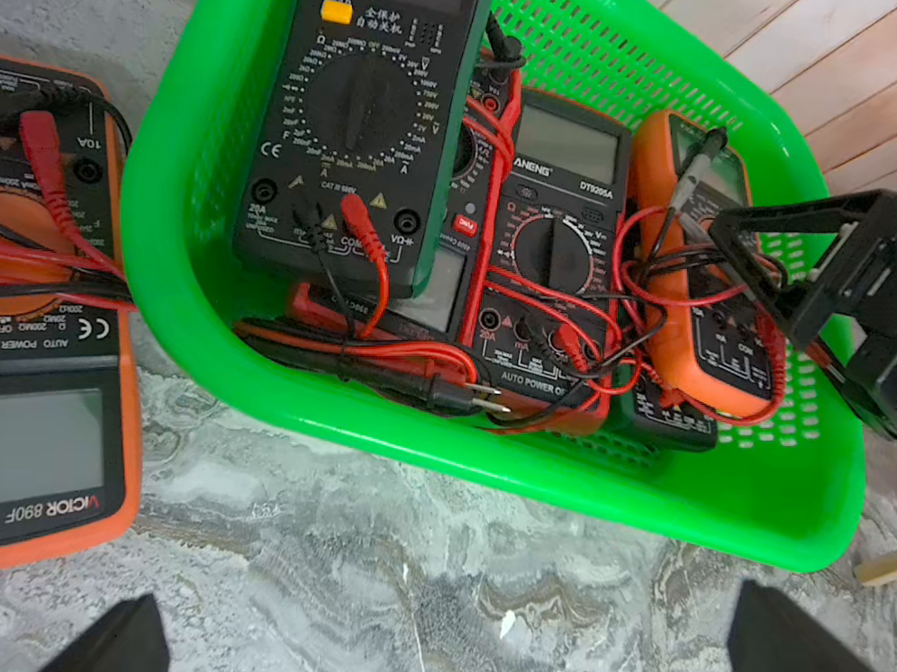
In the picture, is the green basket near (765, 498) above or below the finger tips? above
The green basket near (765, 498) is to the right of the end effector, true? yes
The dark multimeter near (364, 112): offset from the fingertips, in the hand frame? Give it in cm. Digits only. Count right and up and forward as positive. [-3.3, +3.4, +17.4]
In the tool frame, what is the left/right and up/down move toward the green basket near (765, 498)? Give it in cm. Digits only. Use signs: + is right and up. [+17.0, -15.9]
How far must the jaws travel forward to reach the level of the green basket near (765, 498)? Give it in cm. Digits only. 17.6
